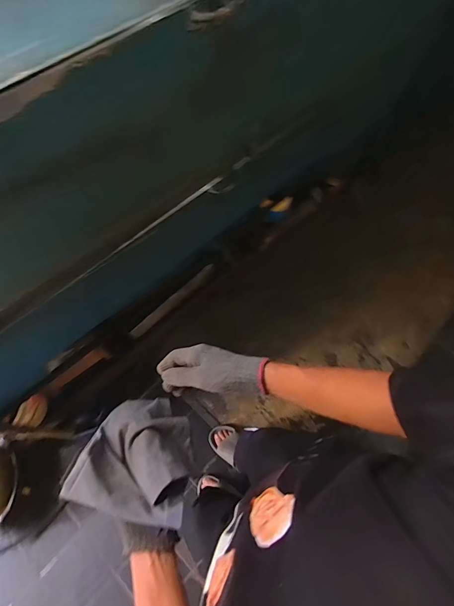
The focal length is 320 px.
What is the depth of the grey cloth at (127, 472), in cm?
51.4
